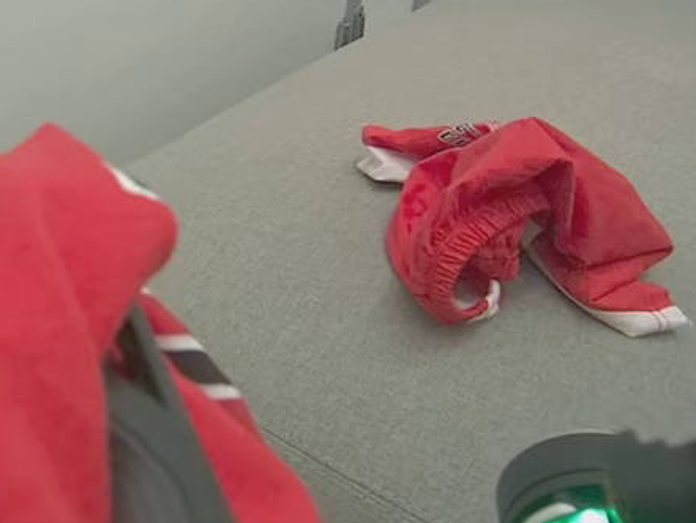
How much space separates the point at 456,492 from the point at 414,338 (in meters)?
0.097

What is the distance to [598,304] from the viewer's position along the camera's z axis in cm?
52.1

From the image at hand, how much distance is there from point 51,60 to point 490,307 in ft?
1.997

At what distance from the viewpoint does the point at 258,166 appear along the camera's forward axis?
2.137ft

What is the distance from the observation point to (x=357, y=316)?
0.500 meters

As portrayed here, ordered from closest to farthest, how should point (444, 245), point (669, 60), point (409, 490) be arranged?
point (409, 490)
point (444, 245)
point (669, 60)

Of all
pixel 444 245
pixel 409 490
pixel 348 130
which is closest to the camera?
pixel 409 490

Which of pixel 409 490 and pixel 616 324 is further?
pixel 616 324

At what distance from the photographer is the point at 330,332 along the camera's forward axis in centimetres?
48.8

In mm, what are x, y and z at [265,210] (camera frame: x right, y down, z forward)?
(-59, -38, 590)

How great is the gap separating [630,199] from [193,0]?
29.42 inches

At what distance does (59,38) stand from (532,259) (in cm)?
59.4

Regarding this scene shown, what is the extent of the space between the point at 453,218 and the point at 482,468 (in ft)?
0.440

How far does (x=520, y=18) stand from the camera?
1.050m

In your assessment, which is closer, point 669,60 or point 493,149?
point 493,149

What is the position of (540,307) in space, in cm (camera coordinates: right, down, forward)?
(11.1, 2.7, 52.9)

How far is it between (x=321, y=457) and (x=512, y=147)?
203 millimetres

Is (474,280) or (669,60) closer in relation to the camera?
(474,280)

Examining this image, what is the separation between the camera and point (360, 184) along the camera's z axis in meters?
0.632

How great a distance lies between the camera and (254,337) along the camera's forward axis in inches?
19.06

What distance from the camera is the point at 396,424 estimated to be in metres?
0.445

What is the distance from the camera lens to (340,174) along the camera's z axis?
64.5cm

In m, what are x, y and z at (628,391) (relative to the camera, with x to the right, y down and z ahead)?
(0.144, 0.069, 0.484)
